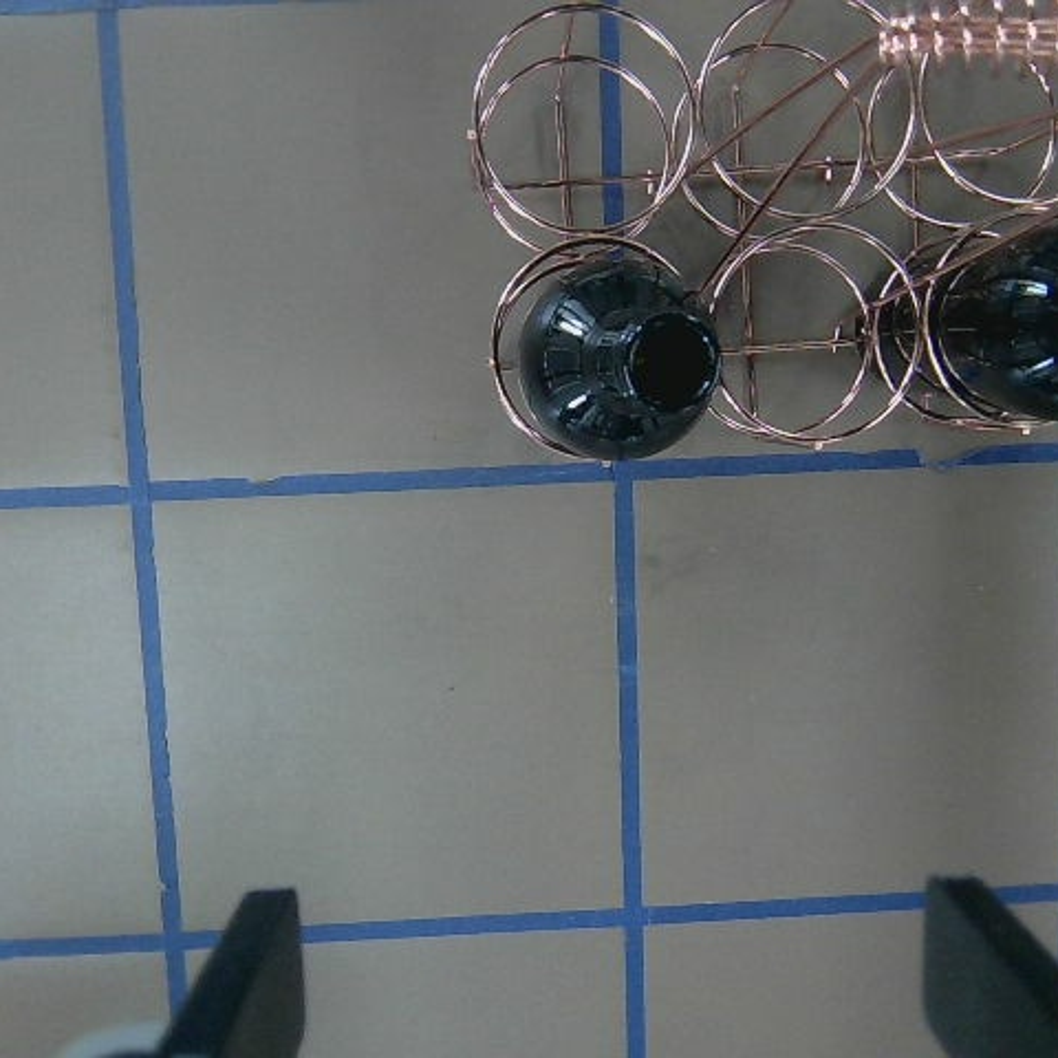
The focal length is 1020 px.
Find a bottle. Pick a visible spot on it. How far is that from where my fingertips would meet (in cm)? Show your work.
Where the fingertips would meet: at (606, 905), depth ≈ 16.0 cm
Bottle: at (620, 351), depth ≈ 26.7 cm
Forward = object depth − fingertip depth = 26.7 − 16.0 = 10.7 cm
Right of the fingertips ≈ 1.1 cm
Down from the fingertips ≈ -10.5 cm
Total distance = √(forward² + right² + down²) = √(10.7² + 1.1² + (-10.5)²) = 15.0 cm
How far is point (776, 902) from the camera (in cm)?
54.8
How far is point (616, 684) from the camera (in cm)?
53.3
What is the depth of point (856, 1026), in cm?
55.7
